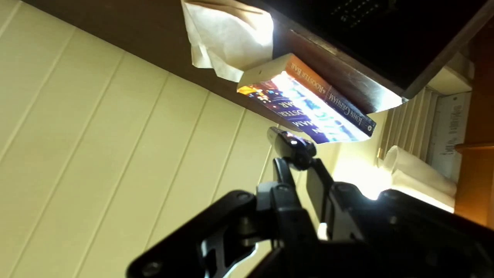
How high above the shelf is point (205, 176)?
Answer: 6 inches.
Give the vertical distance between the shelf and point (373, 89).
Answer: 0 inches.
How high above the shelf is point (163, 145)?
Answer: 5 inches.
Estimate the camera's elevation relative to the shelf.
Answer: 8 inches.
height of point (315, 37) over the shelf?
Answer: 0 inches.
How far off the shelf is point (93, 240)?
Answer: 12 inches.
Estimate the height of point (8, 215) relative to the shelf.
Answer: 12 inches.
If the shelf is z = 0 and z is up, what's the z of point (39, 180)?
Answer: 10 inches.
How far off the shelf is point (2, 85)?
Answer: 5 inches.
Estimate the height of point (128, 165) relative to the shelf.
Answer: 7 inches.
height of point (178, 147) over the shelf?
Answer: 5 inches.
